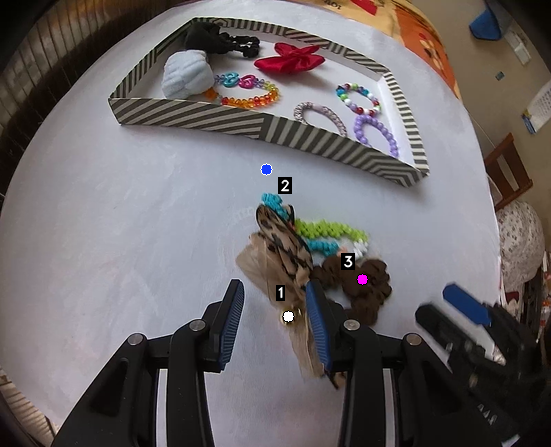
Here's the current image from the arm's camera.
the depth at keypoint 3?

About 146 millimetres

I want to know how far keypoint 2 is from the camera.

About 172 millimetres

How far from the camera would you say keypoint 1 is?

About 130 millimetres

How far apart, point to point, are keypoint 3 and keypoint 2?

About 117 millimetres

